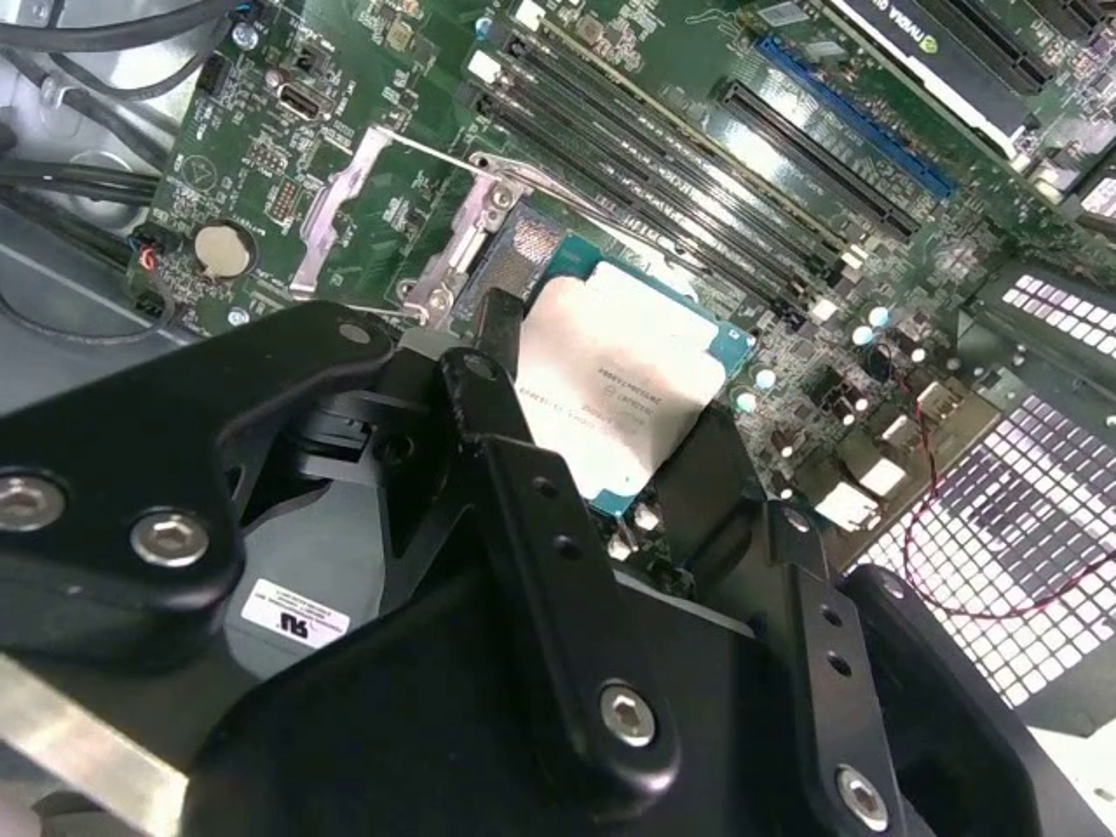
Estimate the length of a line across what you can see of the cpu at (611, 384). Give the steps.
Physical size ≈ 4.2 cm
Opposite edges: (522, 332), (688, 430)
Size in the image = √((688 - 522)² + (430 - 332)²) = 193 px
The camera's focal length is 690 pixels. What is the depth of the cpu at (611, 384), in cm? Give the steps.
Depth = focal length · physical size / size in the image = 690 · 4.2 / 193 = 15.0 cm
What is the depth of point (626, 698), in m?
0.063
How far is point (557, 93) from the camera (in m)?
0.238
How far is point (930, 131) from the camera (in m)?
0.198
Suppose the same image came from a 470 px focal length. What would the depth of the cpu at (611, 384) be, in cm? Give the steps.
Depth = focal length · physical size / size in the image = 470 · 4.2 / 193 = 10.2 cm
